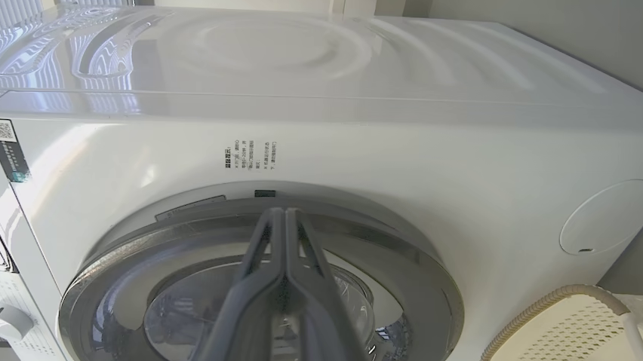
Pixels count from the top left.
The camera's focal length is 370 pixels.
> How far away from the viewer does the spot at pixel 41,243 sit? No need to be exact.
Roughly 0.31 m from the viewpoint.
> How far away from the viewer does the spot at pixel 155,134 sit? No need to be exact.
Roughly 0.26 m from the viewpoint.
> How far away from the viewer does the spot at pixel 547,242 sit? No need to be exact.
Roughly 0.39 m from the viewpoint.
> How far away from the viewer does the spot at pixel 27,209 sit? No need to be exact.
Roughly 0.29 m from the viewpoint.
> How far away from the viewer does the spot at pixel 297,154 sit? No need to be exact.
Roughly 0.29 m from the viewpoint.
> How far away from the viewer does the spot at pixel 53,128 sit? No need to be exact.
Roughly 0.25 m from the viewpoint.
